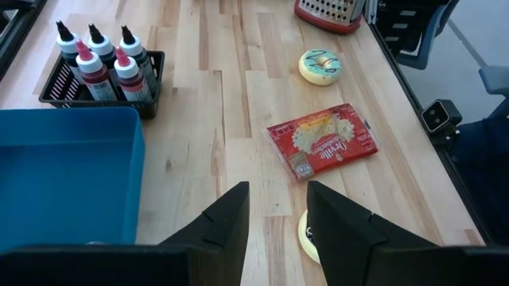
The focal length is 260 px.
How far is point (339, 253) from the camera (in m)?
0.076
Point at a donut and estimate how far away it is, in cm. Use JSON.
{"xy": [319, 62], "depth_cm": 49.3}
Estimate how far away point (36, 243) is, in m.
0.303
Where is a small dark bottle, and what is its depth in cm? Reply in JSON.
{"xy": [135, 51], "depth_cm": 35.9}
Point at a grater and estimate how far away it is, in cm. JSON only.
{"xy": [335, 15], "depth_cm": 55.9}
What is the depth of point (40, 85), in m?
0.424
